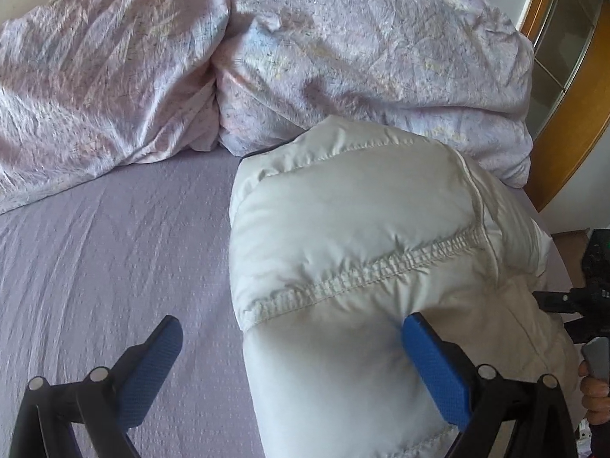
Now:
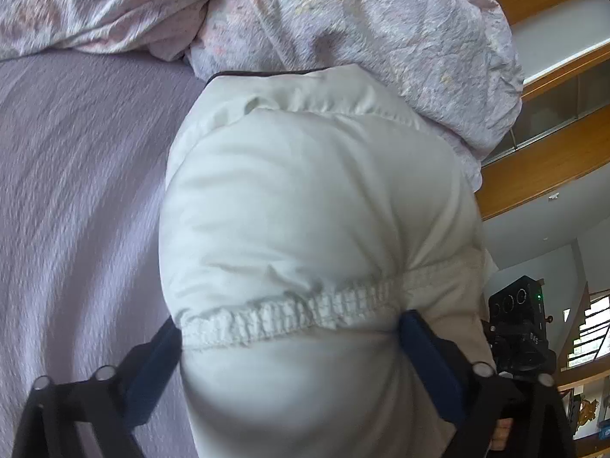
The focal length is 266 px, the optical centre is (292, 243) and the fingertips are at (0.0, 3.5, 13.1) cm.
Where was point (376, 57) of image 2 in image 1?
[358, 80]
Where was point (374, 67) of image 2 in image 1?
[361, 89]
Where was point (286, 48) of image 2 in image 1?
[286, 109]
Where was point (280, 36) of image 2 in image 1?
[276, 102]
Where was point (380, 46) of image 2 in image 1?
[358, 69]
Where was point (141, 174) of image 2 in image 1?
[210, 237]
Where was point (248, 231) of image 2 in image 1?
[265, 253]
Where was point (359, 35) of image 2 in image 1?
[333, 71]
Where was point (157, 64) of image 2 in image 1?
[201, 155]
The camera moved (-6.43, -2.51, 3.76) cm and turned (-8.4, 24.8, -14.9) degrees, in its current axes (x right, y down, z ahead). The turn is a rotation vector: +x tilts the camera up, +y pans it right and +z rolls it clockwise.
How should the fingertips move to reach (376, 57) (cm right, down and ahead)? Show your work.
Match in image 1: (358, 80)
Lens distortion: significant, but it mostly cancels in the depth
Corrected for the turn = (358, 80) rotated by (8.4, -24.8, 14.9) degrees = (290, 40)
Shift in x = 290 - 376 = -86 px
Pixels from centre = 290 - 292 = -2 px
Depth = (focal length * move right - pixels from centre * move ahead) / shift = (266 * (-6.43) - (-2) * 3.76) / (-86) = (-1710.38 - (-7.52)) / (-86) = -1702.86 / (-86) = 19.8 cm
Right of the camera: about 8.0 cm
Down from the camera: about -17.7 cm
Offset = (right, down, depth) - fingertips = (8.0, -17.7, 19.8) - (0.0, 3.5, 13.1) = (8.0, -21.2, 6.7) cm
Would the fingertips close on that exact spot? no
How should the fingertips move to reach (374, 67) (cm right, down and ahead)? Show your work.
Match in image 1: (361, 89)
Lens distortion: significant, but it mostly cancels in the depth
Corrected for the turn = (361, 89) rotated by (8.4, -24.8, 14.9) degrees = (290, 51)
Shift in x = 290 - 374 = -84 px
Pixels from centre = 290 - 292 = -2 px
Depth = (focal length * move right - pixels from centre * move ahead) / shift = (266 * (-6.43) - (-2) * 3.76) / (-84) = (-1710.38 - (-7.52)) / (-84) = -1702.86 / (-84) = 20.3 cm
Right of the camera: about 7.8 cm
Down from the camera: about -16.7 cm
Offset = (right, down, depth) - fingertips = (7.8, -16.7, 20.3) - (0.0, 3.5, 13.1) = (7.8, -20.2, 7.2) cm
Would the fingertips close on that exact spot? no
